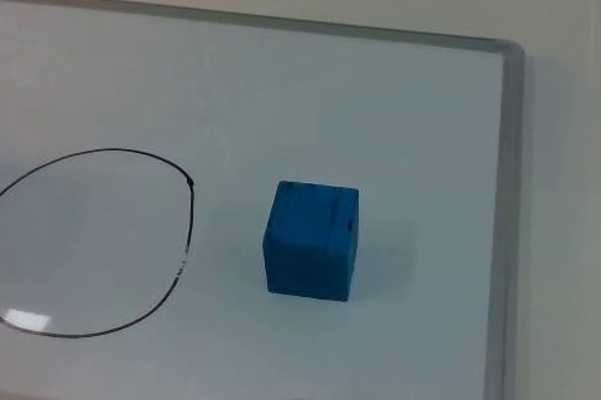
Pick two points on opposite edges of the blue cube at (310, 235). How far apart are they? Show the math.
Real span: about 6.9 cm
Edge pixels: (303, 297), (317, 185)
Span in the image = sqrt((317 - 303)^2 + (297 - 185)^2) = 113 px
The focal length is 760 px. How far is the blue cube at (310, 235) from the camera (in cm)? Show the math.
Depth = focal length * real span / span in the image = 760 * 6.9 / 113 = 46.4 cm
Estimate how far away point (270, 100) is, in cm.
59.2
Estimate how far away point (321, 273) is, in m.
0.448
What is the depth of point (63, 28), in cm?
65.1
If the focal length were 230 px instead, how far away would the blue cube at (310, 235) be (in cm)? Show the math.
Depth = focal length * real span / span in the image = 230 * 6.9 / 113 = 14.0 cm
